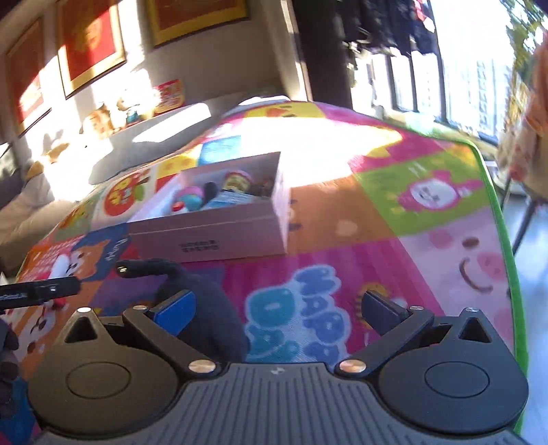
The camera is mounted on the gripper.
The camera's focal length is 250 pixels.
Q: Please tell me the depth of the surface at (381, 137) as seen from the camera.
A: approx. 0.490 m
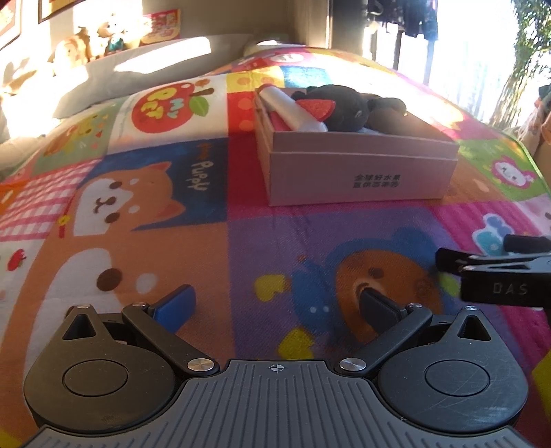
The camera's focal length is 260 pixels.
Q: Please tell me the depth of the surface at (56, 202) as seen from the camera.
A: approx. 0.227 m
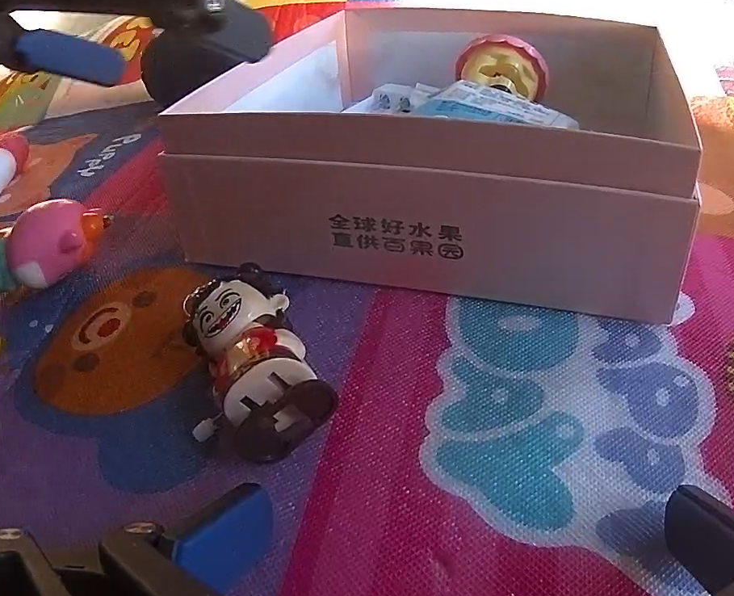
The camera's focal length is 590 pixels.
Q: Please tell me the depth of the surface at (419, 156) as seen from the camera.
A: approx. 0.191 m
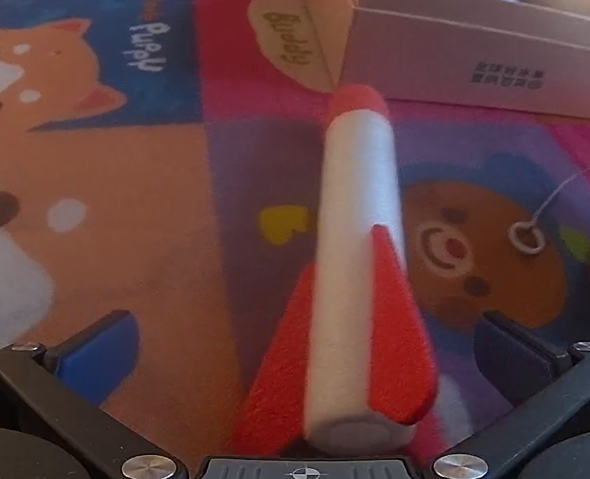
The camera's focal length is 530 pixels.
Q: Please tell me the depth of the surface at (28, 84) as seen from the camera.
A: approx. 0.253 m
